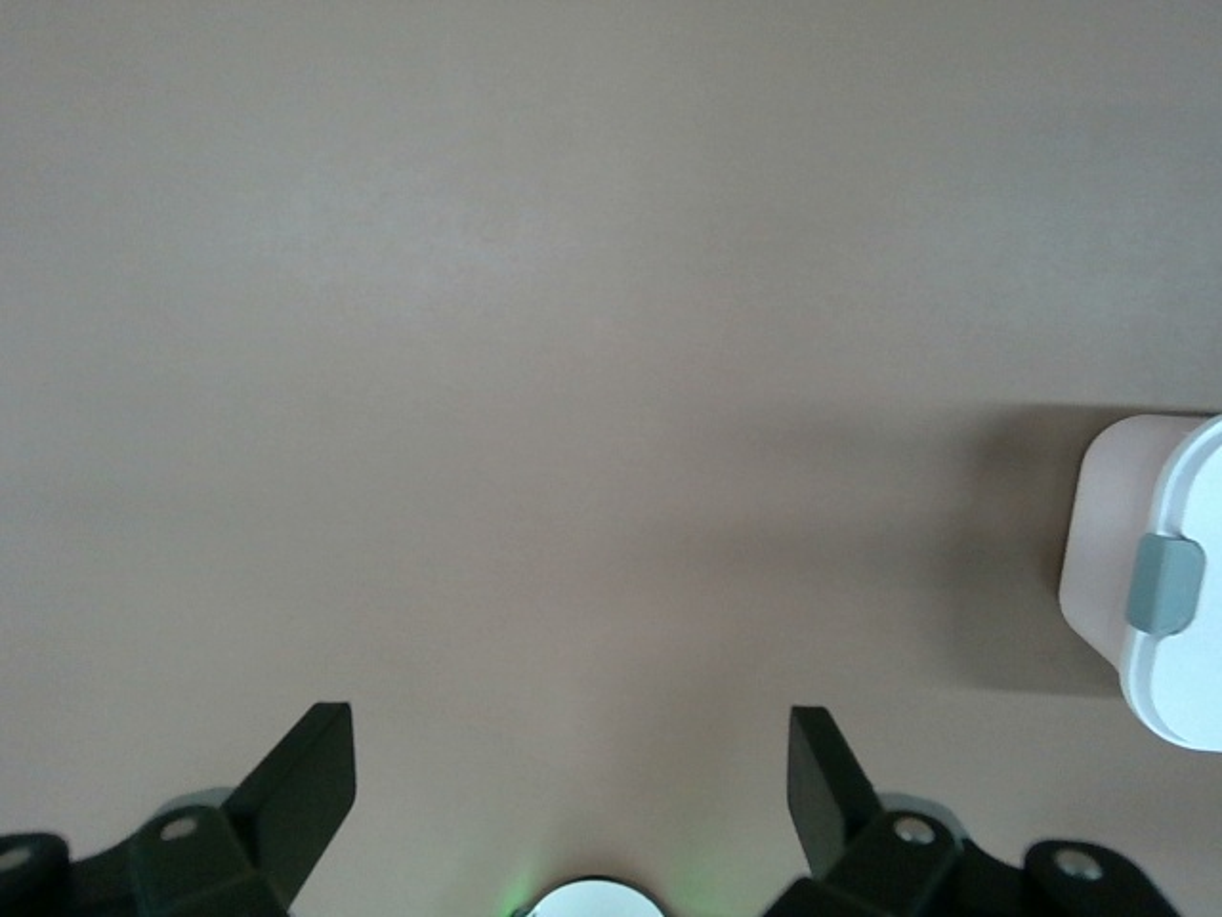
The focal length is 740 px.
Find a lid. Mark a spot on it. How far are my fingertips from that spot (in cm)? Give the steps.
Where the fingertips would meet: at (570, 746), depth ~ 16.4 cm
Lid: at (1173, 650), depth ~ 48.4 cm
Forward = object depth - fingertip depth = 48.4 - 16.4 = 32.0 cm
Right of the fingertips ~ 37.8 cm
Down from the fingertips ~ 5.9 cm
Total distance = sqrt(forward**2 + right**2 + down**2) = sqrt(32.0**2 + 37.8**2 + 5.9**2) = 49.9 cm
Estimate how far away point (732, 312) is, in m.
0.606
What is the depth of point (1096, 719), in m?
0.661
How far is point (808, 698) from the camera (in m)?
0.667
